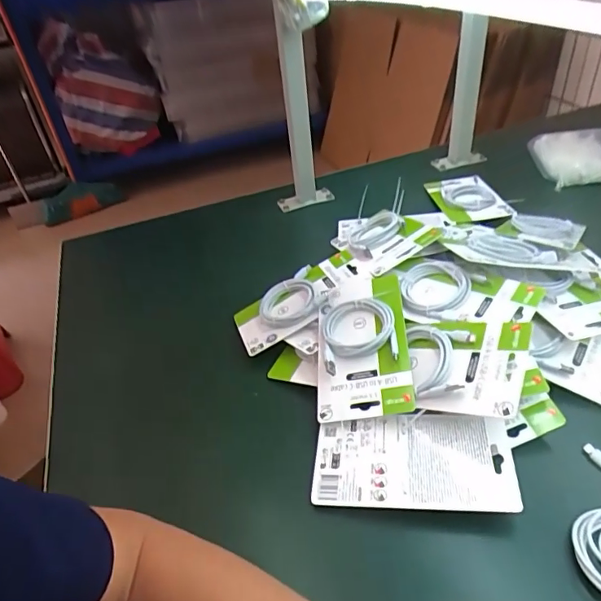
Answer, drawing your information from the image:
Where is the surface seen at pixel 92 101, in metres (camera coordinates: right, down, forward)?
(-0.917, -0.877, 2.154)

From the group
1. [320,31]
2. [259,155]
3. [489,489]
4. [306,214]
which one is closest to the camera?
[489,489]

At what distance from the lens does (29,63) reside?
2.220 m

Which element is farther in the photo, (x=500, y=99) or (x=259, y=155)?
(x=259, y=155)

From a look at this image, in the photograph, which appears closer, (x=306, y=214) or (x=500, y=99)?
(x=306, y=214)

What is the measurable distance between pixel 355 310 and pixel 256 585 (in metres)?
0.319

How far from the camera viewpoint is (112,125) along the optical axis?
2241 mm

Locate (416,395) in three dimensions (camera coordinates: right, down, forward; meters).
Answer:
(0.116, 0.095, 0.490)

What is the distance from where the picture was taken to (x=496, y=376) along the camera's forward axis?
0.461 m

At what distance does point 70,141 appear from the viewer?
88.99 inches

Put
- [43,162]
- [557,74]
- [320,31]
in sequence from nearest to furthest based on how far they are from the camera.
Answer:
[557,74]
[320,31]
[43,162]

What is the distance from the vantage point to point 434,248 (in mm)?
632

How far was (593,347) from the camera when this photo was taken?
0.536 meters

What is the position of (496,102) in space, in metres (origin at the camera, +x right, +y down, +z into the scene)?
(0.724, -0.733, 1.808)

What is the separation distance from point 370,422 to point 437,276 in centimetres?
20.2

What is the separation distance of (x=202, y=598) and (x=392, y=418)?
0.822ft

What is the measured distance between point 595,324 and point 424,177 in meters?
0.502

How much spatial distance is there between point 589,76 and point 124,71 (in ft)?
5.786

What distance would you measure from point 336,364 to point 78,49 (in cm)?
209.2

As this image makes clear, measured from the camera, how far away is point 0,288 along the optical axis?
6.614 feet

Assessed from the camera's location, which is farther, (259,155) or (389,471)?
(259,155)

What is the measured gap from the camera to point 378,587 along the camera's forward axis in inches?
19.81

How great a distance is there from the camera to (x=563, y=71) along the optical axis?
5.312 ft
